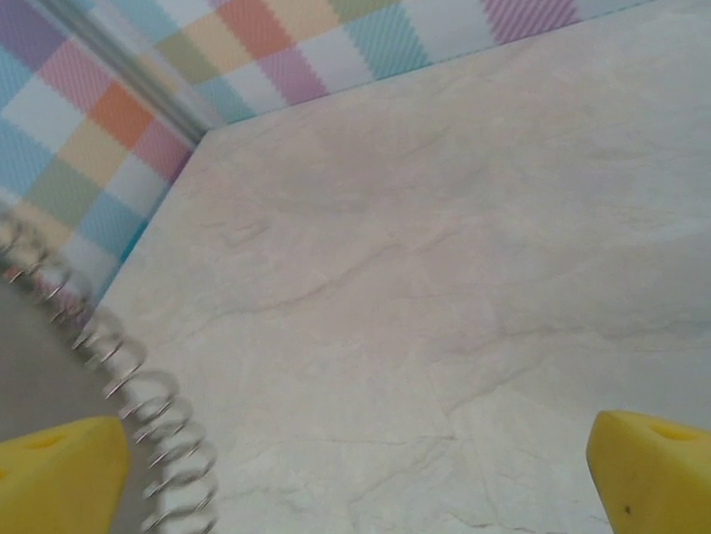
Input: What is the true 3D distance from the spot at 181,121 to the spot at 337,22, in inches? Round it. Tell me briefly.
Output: ~17 inches
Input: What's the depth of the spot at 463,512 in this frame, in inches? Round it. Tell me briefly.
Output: Roughly 11 inches from the viewpoint.
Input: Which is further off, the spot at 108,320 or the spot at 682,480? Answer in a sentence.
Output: It's the spot at 108,320.
